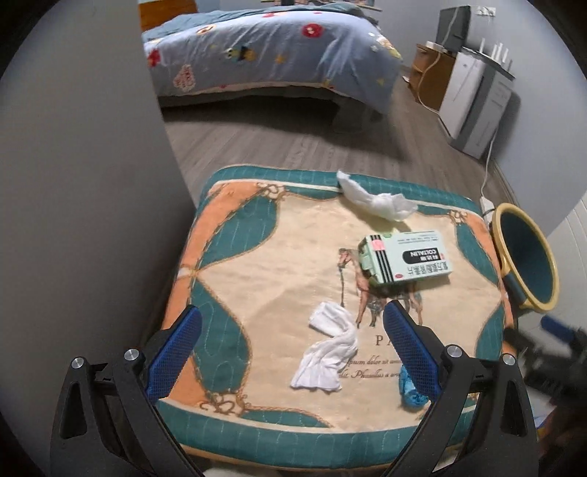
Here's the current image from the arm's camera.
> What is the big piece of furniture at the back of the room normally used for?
It is normally used for sleeping or resting.
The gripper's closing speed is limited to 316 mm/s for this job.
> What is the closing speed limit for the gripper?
316 mm/s
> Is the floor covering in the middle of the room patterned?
Yes, it is patterned.
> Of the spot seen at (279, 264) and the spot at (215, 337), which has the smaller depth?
That would be the spot at (215, 337).
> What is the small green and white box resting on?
The patterned rug or mat.
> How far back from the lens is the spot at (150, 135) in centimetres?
Approximately 26.9 cm.
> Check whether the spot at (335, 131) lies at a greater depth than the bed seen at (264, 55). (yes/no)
yes
